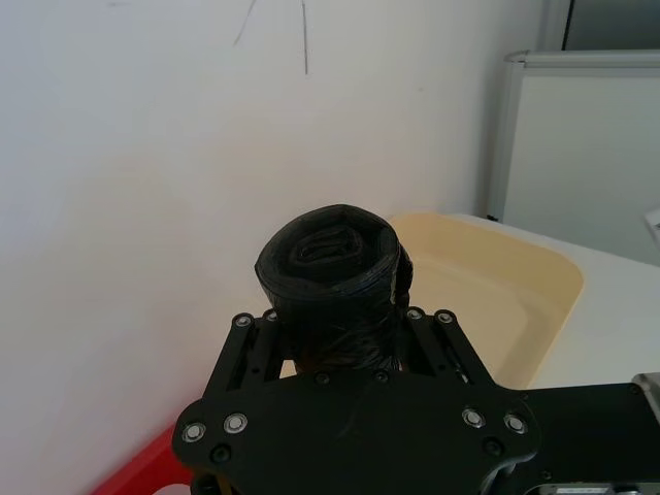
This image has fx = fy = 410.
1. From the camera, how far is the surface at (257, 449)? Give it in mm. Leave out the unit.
97
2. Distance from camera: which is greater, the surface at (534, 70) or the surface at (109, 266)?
surface at (534, 70)
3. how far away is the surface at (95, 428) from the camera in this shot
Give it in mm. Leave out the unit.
322
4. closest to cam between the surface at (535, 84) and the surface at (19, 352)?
surface at (19, 352)
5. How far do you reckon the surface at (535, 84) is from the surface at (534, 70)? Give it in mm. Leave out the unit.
21
